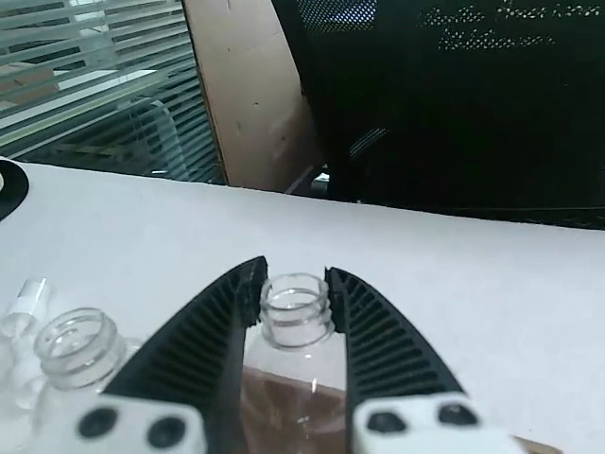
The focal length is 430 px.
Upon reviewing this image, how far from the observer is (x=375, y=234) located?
15.39 inches

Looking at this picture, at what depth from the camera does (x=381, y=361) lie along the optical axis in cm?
9.3

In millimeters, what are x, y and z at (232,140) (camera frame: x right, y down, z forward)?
(-272, -298, 1459)

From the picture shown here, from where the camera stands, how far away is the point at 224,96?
54.42 inches

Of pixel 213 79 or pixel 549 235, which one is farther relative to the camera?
pixel 213 79

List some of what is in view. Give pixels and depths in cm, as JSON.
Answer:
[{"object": "bottle", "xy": [295, 313], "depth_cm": 13.2}]

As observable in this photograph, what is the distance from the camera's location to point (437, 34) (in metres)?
0.425

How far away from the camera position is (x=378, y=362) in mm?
93

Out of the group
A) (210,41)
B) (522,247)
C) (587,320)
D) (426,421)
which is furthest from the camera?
(210,41)

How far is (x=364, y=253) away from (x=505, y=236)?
0.391ft

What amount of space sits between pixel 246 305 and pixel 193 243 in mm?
297

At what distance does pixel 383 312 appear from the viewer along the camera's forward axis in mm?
109

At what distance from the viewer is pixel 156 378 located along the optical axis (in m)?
0.089

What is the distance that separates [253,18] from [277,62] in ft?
0.653

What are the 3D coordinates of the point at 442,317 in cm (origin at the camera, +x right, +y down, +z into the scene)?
(9.0, 6.1, 29.1)

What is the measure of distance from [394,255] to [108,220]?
0.308m

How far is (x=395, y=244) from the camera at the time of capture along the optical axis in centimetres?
37.3

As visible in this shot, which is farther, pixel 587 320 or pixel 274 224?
pixel 274 224
